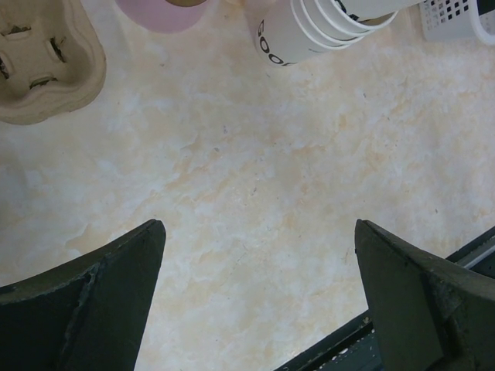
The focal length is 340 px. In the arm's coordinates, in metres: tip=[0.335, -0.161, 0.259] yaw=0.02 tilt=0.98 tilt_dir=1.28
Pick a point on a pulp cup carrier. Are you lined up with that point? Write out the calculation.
Pulp cup carrier: pixel (18, 62)
Spot straight below the gripper: (167, 211)
Gap right in the picture ≈ -0.135 m
Gap up in the picture ≈ 0.130 m
Picture right, in the arm's axes = (cos(yaw), sin(yaw)) = (cos(0.02), sin(0.02)) = (1.000, 0.020)
Picture up, in the arm's axes = (-sin(yaw), cos(yaw)) = (-0.020, 1.000)
Move = gap right * picture right + gap up * picture up = -0.135 * (1.000, 0.020) + 0.130 * (-0.020, 1.000) = (-0.138, 0.127) m
Goal = tip + move = (0.335, -0.161) + (-0.138, 0.127) = (0.197, -0.034) m
Distance to move = sqrt((-0.138)^2 + 0.127^2) = 0.188 m
Lined up (within 0.02 m)? 0.188 >= 0.02, so no
